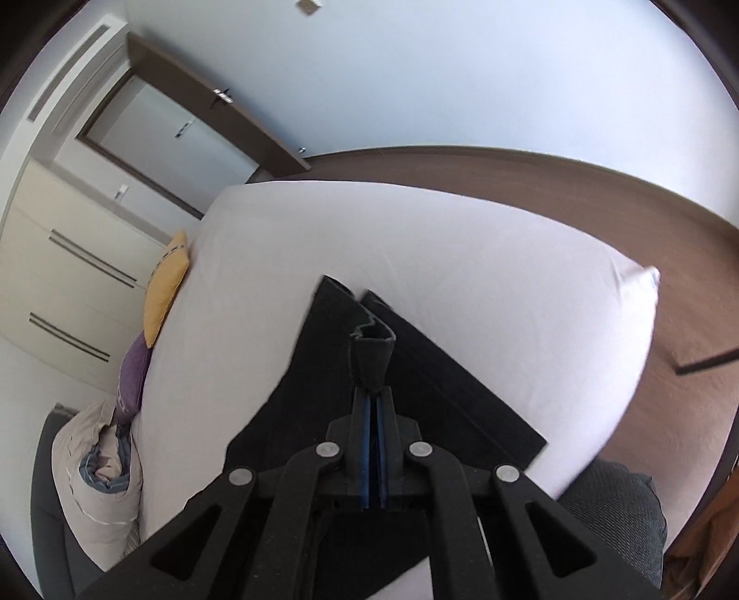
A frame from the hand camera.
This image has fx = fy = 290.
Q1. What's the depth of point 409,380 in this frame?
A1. 18.2 centimetres

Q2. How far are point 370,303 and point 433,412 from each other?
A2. 9.9 centimetres

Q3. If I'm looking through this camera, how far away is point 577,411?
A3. 13.2 centimetres

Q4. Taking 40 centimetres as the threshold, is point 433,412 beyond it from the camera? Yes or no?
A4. no

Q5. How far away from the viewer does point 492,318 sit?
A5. 18.0 centimetres

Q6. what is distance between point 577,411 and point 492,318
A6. 8.6 centimetres

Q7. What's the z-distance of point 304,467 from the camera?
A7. 7.0 centimetres

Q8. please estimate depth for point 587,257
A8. 15.8 centimetres

